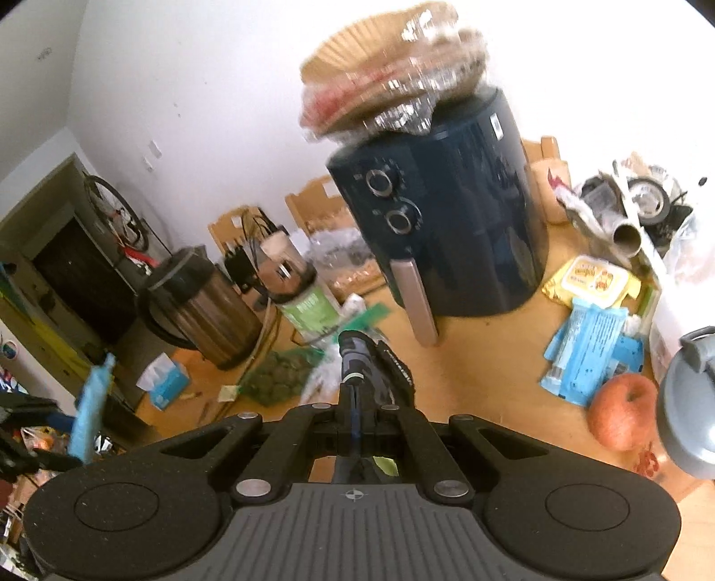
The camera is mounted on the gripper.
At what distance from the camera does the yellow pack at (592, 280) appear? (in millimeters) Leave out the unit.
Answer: 351
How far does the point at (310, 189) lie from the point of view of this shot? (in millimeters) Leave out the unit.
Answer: 950
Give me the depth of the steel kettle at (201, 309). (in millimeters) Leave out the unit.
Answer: 604
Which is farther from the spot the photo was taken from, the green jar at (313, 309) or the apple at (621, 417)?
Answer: green jar
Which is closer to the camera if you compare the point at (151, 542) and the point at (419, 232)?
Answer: point at (151, 542)
